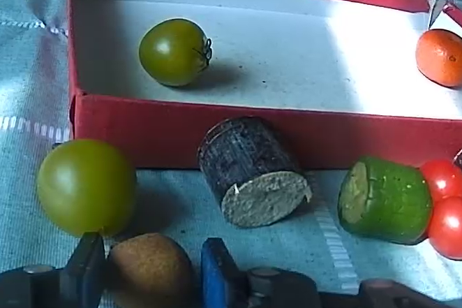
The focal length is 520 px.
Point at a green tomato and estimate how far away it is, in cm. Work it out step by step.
Pixel: (84, 181)
Edges: (36, 187), (135, 187)
Apparent size = 135 - 36 = 99 px
Real size ≈ 3.3 cm
Distance = focal length × real size / apparent size = 520 × 3.3 / 99 = 17.3 cm
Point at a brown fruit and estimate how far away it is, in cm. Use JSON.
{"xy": [154, 283], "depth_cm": 13.9}
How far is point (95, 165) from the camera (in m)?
0.167
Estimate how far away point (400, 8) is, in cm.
39.8
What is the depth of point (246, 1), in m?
0.373
